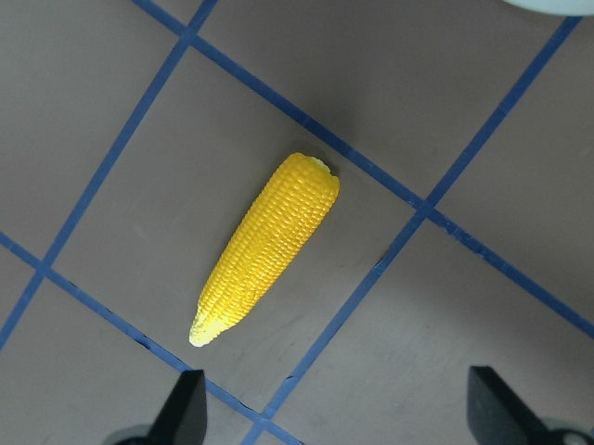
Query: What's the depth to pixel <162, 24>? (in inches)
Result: 13.5 in
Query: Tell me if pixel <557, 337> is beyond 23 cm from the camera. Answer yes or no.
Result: yes
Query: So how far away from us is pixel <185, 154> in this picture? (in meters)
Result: 0.356 m
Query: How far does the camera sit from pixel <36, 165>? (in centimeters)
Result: 36.6 cm
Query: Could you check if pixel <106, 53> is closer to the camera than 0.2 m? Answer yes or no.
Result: no
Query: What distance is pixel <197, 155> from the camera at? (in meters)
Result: 0.356 m
